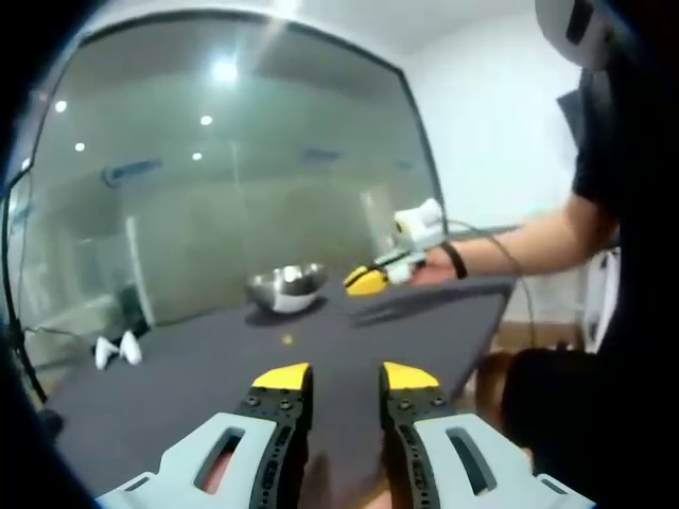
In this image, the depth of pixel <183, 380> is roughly 23 centimeters.
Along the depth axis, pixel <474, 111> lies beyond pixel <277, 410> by 110 centimeters.
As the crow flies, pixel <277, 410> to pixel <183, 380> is 30 centimeters.
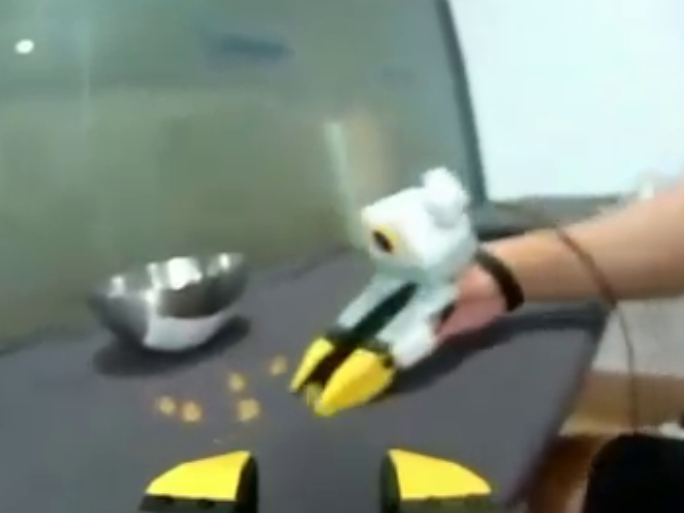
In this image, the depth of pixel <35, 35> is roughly 53 centimeters.
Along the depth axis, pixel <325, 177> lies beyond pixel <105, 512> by 89 centimeters.
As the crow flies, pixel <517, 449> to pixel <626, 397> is 148 centimeters.
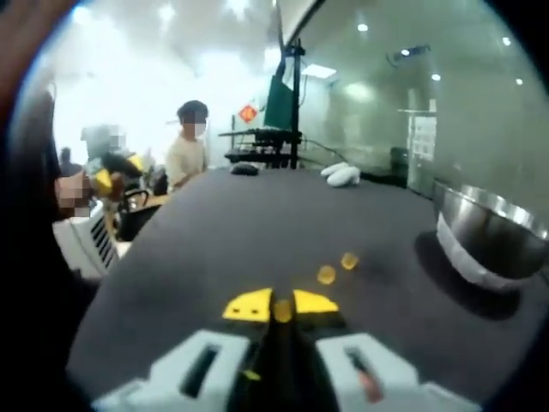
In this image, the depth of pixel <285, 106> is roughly 80 centimeters.
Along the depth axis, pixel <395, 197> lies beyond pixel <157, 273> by 28 centimeters.
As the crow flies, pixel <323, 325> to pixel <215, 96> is 453 centimeters.
